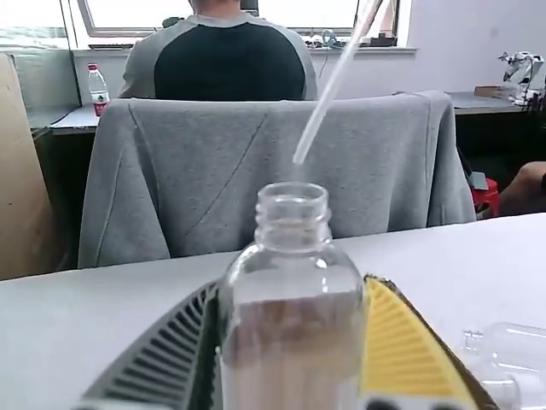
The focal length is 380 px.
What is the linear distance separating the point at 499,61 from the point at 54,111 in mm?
2436

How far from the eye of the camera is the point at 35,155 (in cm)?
126.9

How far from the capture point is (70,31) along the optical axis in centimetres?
180.9

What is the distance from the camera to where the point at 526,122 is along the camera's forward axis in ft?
6.716

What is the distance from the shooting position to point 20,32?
4.289 feet

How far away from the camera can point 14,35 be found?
4.155 feet

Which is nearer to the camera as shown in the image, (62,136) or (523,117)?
(62,136)

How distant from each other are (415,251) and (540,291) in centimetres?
13.6

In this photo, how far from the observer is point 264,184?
0.499 m

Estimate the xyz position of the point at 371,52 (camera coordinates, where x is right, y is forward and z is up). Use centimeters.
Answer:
(56.2, 221.5, 88.4)

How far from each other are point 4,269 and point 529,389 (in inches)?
46.01

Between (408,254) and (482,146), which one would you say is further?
(482,146)

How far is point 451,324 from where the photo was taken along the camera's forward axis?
14.37 inches

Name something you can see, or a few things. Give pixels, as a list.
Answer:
- spare clear bottle (508,346)

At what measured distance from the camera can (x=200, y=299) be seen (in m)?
0.110

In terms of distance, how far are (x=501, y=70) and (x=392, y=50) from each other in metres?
0.721

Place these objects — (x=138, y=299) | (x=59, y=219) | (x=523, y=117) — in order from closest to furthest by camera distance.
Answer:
(x=138, y=299), (x=59, y=219), (x=523, y=117)

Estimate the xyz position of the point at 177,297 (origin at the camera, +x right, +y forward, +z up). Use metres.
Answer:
(-0.104, 0.417, -0.098)
